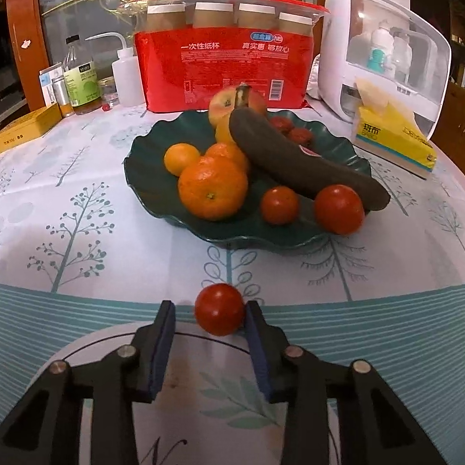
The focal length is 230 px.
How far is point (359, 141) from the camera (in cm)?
25.6
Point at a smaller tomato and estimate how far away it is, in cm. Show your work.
Location: (279, 202)
Opposite edges: (260, 205), (299, 205)
Apparent size = 299 − 260 = 39 px
Real size ≈ 2.7 cm
Depth = focal length × real size ÷ apparent size = 230 × 2.7 ÷ 39 = 15.9 cm
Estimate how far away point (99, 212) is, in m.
0.192
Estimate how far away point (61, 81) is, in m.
0.352
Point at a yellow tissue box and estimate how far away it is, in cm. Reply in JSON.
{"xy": [33, 125], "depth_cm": 34.0}
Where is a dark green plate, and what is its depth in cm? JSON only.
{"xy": [154, 185], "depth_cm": 18.6}
